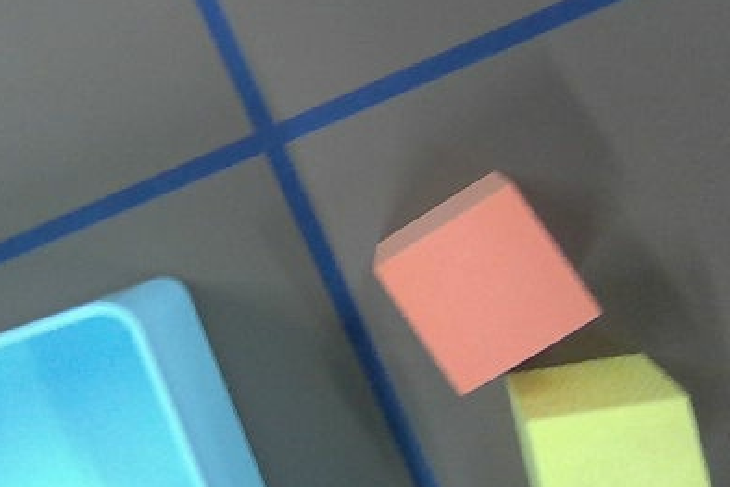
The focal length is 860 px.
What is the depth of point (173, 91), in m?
0.40
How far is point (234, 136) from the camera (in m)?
0.40
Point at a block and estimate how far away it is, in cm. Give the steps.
Pixel: (608, 426)
Endpoints: (530, 484), (700, 445)
Apparent size = sqrt((700 - 530)**2 + (484 - 445)**2) = 174 px
Real size ~ 6.5 cm
Depth = focal length * real size / apparent size = 860 * 6.5 / 174 = 32.1 cm
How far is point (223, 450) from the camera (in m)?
0.36
